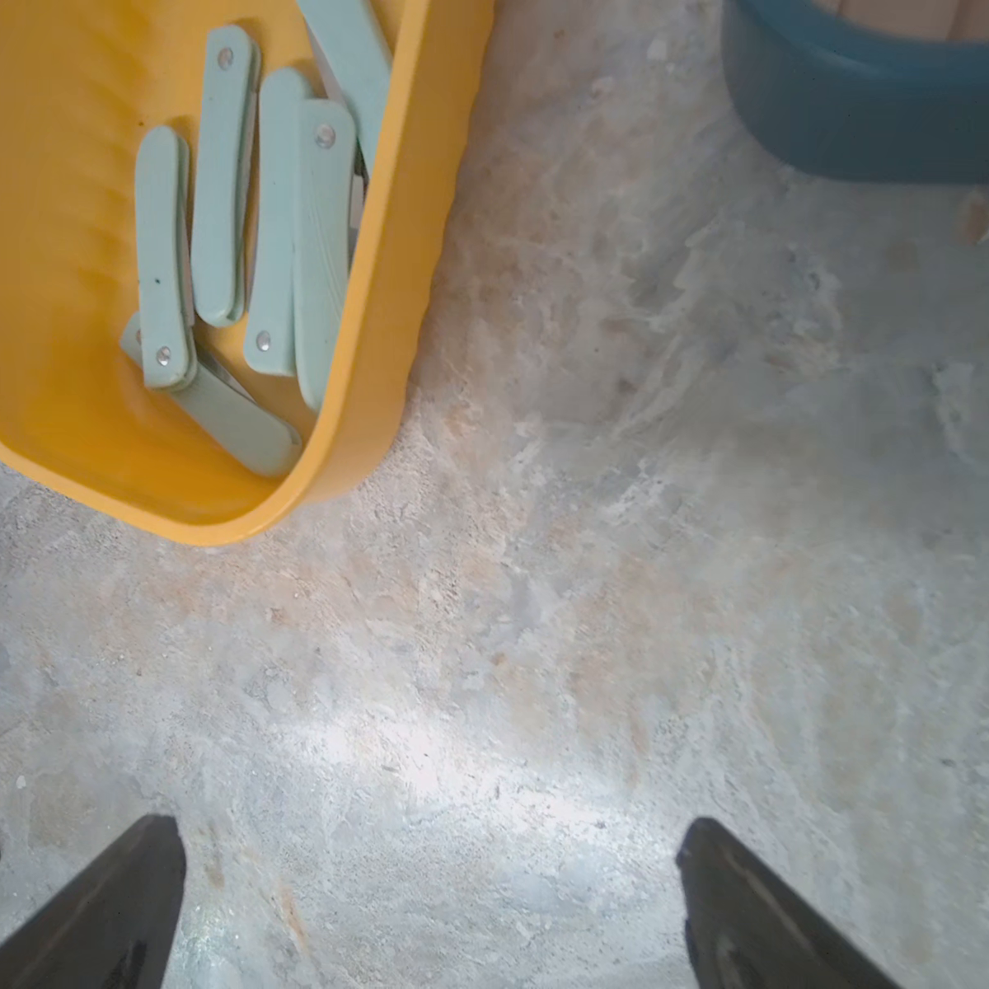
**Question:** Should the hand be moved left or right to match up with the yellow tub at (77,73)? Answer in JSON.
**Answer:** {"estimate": "left"}

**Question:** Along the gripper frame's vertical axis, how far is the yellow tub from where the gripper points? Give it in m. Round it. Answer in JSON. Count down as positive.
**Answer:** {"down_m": -0.13}

